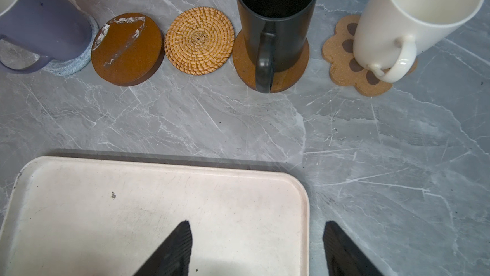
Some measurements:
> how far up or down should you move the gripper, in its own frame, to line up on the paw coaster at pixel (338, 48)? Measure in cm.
Up: 6.0 cm.
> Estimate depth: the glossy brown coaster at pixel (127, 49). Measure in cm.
28.0 cm.
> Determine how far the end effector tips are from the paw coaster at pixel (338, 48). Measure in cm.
25.6 cm.
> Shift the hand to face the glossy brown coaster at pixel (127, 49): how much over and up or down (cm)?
Left: 20.2 cm, up: 5.7 cm.
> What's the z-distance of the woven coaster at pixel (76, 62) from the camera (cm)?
28.6 cm.
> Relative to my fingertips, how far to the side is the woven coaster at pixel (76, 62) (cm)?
Left: 28.6 cm.
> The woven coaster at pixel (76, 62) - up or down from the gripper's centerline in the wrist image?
Up.
